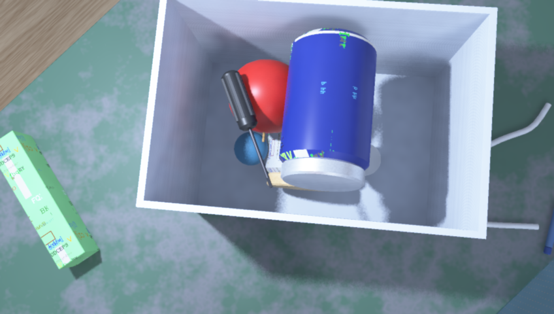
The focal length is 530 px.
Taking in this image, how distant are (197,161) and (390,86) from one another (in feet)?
0.86

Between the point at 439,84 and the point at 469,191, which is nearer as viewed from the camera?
the point at 469,191

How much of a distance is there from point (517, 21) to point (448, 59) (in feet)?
0.51

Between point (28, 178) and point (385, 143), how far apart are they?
17.60 inches

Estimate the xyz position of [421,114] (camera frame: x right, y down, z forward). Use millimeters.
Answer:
(183, -54, 674)

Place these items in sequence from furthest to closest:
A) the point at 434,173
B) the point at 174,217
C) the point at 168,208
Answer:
the point at 174,217
the point at 434,173
the point at 168,208

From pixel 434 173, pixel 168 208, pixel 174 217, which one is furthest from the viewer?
pixel 174 217

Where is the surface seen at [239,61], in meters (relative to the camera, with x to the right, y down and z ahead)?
(-0.048, -0.123, 0.683)

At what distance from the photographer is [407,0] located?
69.4cm

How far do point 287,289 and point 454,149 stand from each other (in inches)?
10.63

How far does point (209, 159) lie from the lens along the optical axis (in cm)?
68.7

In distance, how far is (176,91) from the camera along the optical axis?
0.54m

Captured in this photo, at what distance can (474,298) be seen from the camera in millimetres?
648

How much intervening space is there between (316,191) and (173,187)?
0.20 metres

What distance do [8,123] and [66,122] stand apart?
81 mm

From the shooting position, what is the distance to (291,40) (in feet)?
1.92

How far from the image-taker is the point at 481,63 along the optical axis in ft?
1.57

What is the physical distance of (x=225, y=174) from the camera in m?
0.68

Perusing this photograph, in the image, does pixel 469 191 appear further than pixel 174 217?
No

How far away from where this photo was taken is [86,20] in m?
1.50

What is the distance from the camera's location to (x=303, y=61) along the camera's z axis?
48.8 centimetres

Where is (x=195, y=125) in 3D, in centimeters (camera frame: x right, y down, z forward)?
(-9.8, -3.7, 63.3)

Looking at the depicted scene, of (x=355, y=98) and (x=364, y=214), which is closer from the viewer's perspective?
(x=355, y=98)
